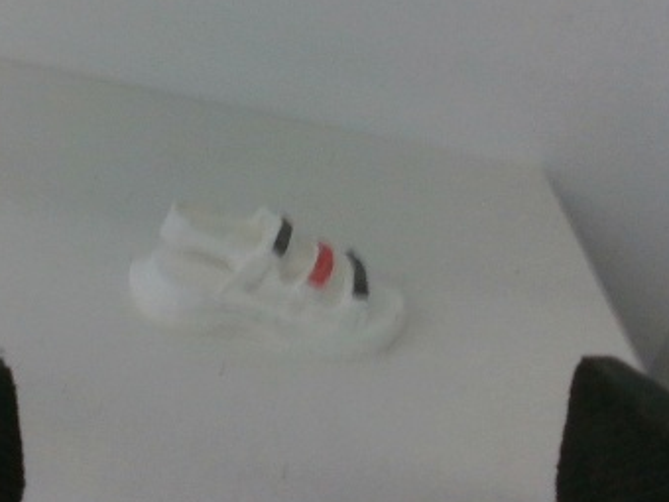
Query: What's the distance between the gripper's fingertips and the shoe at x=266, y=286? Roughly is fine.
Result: 11 in in a straight line.
